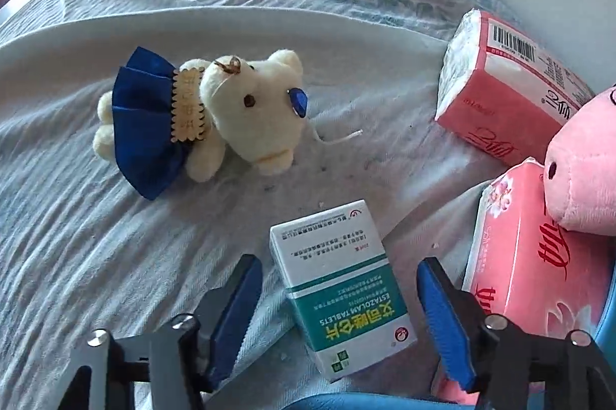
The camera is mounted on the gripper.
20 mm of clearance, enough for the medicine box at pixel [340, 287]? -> no
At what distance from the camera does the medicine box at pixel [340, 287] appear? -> about 3.9 in
